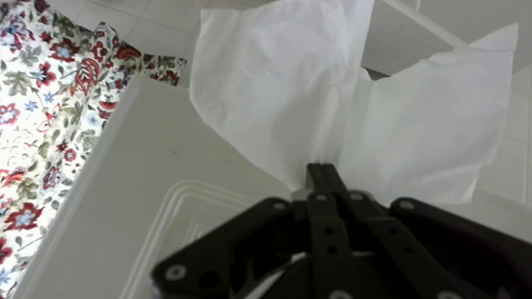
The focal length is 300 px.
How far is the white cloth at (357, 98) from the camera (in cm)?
16.2
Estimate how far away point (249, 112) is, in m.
0.17
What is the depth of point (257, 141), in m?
0.17
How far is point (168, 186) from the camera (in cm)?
19.5
